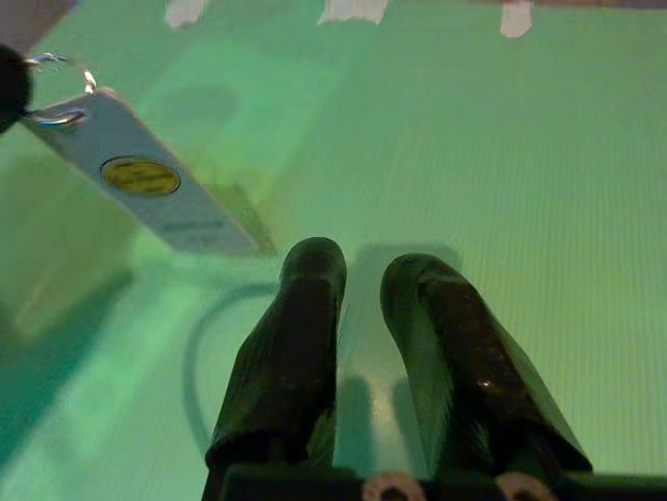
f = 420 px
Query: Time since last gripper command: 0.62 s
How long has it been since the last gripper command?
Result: It has been 0.62 s since the last gripper command.
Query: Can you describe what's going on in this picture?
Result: Two dark gripper fingers reach in from the bottom over a green, finely ribbed surface. At the upper left, a pale tag with a yellow mark hangs from metal rings beside a dark rounded object. Pieces of whitish tape can be seen along the top edge of the surface.
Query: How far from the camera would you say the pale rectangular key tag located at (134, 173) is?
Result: approx. 144 mm
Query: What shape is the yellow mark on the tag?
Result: An oval
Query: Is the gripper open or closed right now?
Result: Open
